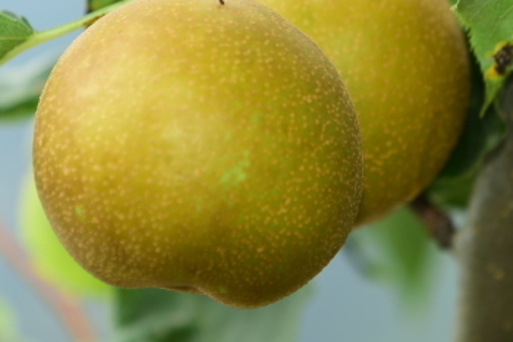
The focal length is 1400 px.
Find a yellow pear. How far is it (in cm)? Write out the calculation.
Position in the image: (198, 150)
Edge pixels: (47, 84), (353, 216)
Apparent span = √((353 − 47)² + (216 − 84)²) = 333 px
Physical span ≈ 7.0 cm
Depth = focal length × physical span / apparent span = 1400 × 7.0 / 333 = 29.4 cm
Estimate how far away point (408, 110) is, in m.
0.334
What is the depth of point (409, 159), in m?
0.339
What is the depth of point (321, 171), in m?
0.292
